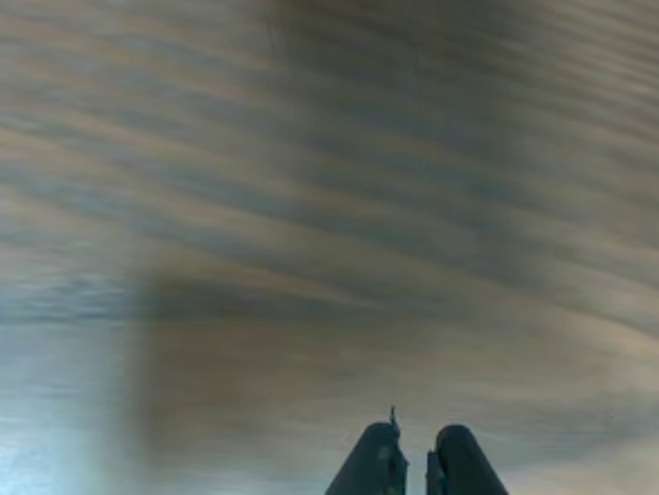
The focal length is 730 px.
**Question:** Less than 68 millimetres from the camera: is that where pixel 136,208 is?
**Answer:** no

**Question:** In the actual world, pixel 136,208 is how far from pixel 606,57? Roughly is fine.
**Answer:** 106 millimetres

**Question:** Estimate depth: pixel 642,219. Roughly is fine.
**Answer:** 156 millimetres

**Question:** What is the depth value of pixel 606,57? Roughly is fine.
**Answer:** 157 millimetres

